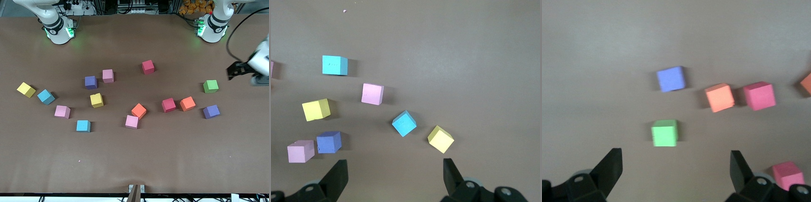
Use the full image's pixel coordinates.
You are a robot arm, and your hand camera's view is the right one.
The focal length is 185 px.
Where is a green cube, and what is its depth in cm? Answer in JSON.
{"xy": [663, 133], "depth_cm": 51.8}
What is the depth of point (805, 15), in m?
0.512
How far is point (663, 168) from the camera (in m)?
0.599
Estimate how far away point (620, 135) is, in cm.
58.3
